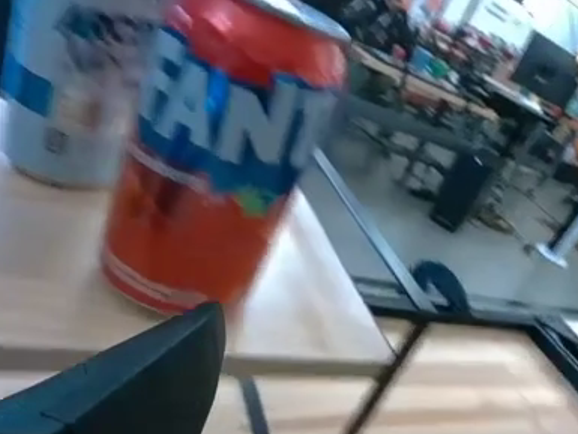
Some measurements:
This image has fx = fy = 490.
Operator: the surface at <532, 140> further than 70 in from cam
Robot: Yes.
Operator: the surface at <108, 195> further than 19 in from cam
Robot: No.
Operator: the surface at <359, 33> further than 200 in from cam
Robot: No.
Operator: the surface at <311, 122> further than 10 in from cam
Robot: No.
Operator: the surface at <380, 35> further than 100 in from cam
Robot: Yes.
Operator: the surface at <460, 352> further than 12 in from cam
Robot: Yes.
